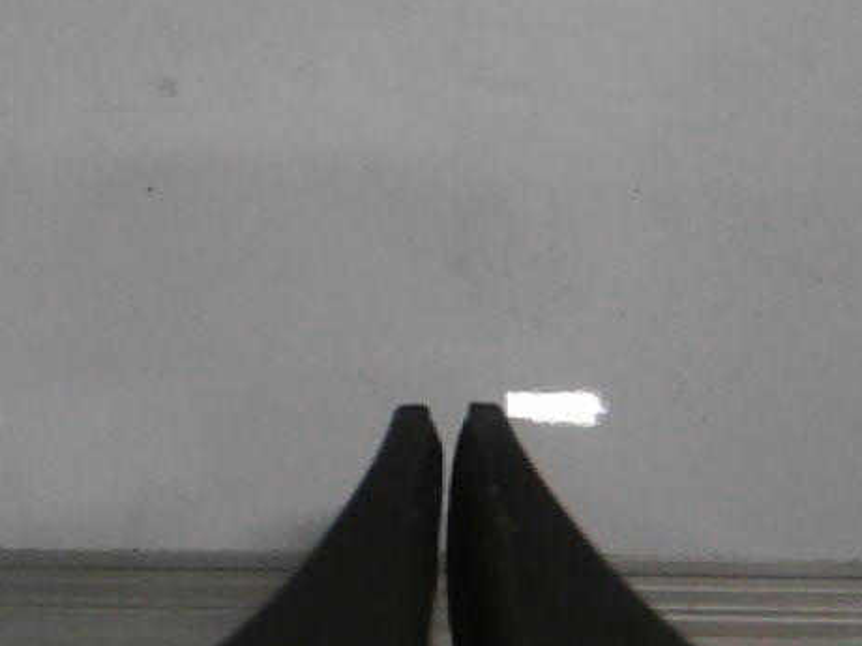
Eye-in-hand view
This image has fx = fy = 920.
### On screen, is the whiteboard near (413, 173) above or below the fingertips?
Above.

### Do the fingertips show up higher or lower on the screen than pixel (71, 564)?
Higher.

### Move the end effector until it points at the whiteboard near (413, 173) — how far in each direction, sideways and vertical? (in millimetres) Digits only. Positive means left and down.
5, -22

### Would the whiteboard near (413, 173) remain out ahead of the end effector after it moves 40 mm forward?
Yes.

